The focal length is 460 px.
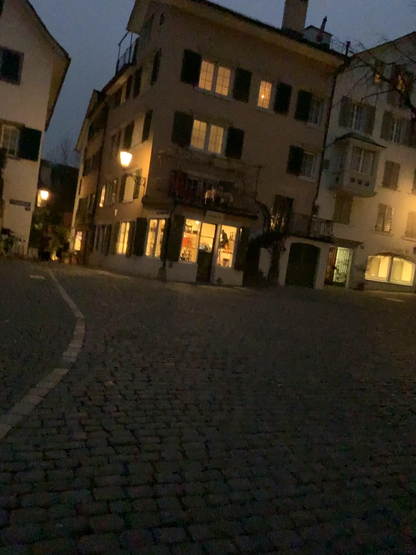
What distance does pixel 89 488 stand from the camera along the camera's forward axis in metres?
2.38

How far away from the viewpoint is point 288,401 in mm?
4285

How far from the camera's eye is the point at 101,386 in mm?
4008

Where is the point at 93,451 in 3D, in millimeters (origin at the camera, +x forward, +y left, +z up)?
(2793, 689, -1083)

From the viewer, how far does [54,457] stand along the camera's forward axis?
8.73 ft

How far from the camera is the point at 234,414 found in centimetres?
376

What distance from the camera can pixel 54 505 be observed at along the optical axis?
2188 millimetres

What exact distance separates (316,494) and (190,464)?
2.44 feet

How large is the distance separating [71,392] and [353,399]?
8.86 feet

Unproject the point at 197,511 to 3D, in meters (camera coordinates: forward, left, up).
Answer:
(2.29, 0.05, -1.19)

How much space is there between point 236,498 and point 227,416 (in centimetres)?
123

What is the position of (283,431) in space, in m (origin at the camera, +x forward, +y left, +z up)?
(3.52, -0.58, -1.22)

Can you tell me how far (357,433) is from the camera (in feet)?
12.0

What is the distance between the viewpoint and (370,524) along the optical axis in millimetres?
2357

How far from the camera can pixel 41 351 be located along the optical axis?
474 centimetres
